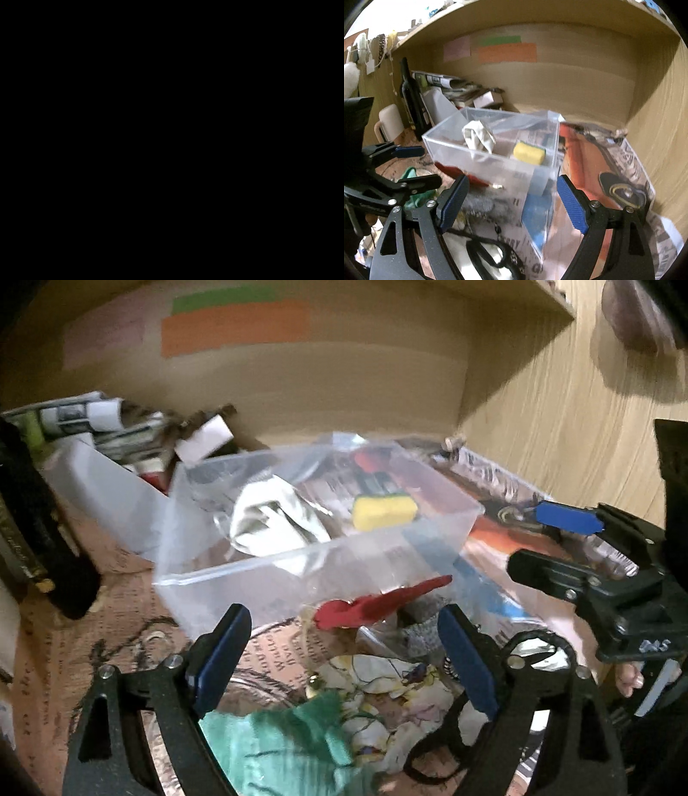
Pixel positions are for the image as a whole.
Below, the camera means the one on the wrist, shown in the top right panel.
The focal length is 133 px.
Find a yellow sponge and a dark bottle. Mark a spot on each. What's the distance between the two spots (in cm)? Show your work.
Yellow sponge: pixel (528, 153), depth ≈ 25.5 cm
Dark bottle: pixel (410, 96), depth ≈ 29.8 cm
Offset in the image plane ≈ 37.8 cm
Depth offset = 29.8 - 25.5 = 4.3 cm
Total distance = √(offset in the image plane² + depth offset²) = √(37.8² + 4.3²) = 38.0 cm
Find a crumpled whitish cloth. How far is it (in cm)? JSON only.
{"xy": [478, 137], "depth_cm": 26.9}
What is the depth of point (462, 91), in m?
0.366
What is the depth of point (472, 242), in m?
0.123
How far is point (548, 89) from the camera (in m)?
0.371
